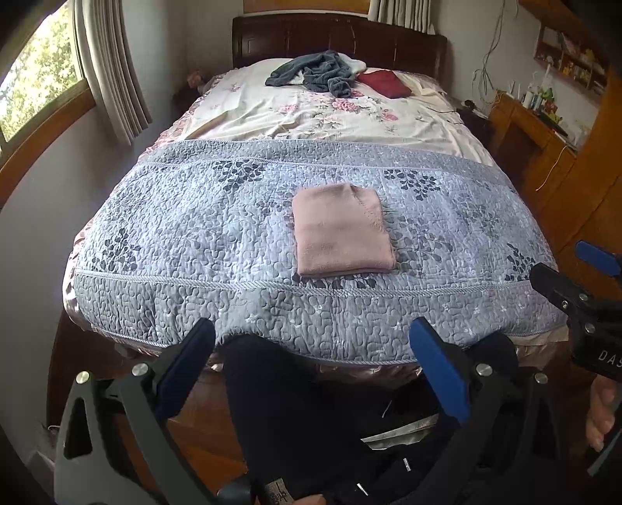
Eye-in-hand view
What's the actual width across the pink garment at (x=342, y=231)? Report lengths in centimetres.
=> For the pink garment at (x=342, y=231), the width is 22.0cm.
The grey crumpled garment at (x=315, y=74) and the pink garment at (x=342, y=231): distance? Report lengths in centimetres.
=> Going straight from the grey crumpled garment at (x=315, y=74) to the pink garment at (x=342, y=231) covers 124.9cm.
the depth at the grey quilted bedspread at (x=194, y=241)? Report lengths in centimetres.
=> From where the picture was taken, the grey quilted bedspread is about 54.0cm away.
